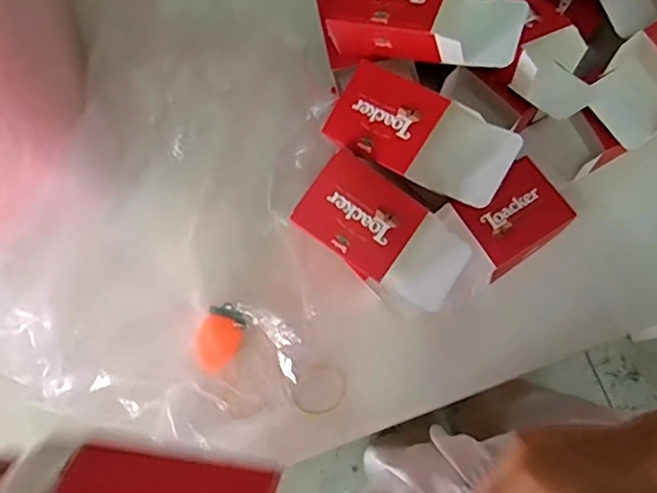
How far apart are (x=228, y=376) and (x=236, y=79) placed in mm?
315

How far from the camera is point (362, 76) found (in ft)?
1.772

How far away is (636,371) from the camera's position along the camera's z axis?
1.264m

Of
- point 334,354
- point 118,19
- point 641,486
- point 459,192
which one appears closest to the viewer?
point 641,486

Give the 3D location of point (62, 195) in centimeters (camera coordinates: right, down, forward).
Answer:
(-25.1, -4.8, 54.3)

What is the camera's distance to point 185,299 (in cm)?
58.2

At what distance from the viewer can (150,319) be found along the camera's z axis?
0.567 m

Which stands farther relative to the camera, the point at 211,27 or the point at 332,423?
the point at 211,27

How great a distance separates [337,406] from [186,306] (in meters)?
0.181

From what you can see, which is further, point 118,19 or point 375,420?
point 118,19

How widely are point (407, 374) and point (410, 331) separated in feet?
0.142

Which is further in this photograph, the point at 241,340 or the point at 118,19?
the point at 118,19

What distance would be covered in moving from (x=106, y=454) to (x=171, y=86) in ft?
1.217

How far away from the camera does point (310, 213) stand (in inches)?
20.04

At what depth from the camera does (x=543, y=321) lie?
0.591m

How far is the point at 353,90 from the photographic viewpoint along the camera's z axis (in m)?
0.540

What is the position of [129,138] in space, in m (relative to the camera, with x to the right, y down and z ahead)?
(-0.195, -0.106, 0.562)

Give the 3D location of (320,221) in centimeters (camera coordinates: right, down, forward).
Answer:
(-0.7, -2.2, 50.7)

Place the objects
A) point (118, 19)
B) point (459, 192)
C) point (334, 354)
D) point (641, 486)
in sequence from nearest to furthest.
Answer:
point (641, 486) → point (459, 192) → point (334, 354) → point (118, 19)

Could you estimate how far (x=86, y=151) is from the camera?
54.9 cm

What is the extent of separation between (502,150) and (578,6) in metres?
0.228

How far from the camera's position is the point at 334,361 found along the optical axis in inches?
22.81

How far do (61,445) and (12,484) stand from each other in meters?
0.030
